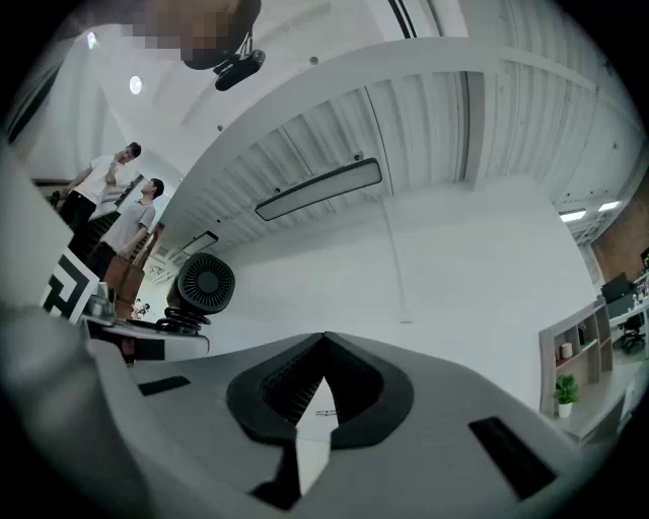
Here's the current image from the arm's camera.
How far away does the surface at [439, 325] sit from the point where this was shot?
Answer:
I'd say 83.2 cm.
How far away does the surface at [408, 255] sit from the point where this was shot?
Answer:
I'd say 115.7 cm.
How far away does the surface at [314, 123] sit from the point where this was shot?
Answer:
I'd say 95.7 cm.
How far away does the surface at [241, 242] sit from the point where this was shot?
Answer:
I'd say 249.7 cm.
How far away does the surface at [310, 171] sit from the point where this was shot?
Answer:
I'd say 134.6 cm.
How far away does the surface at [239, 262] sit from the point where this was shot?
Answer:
I'd say 224.9 cm.
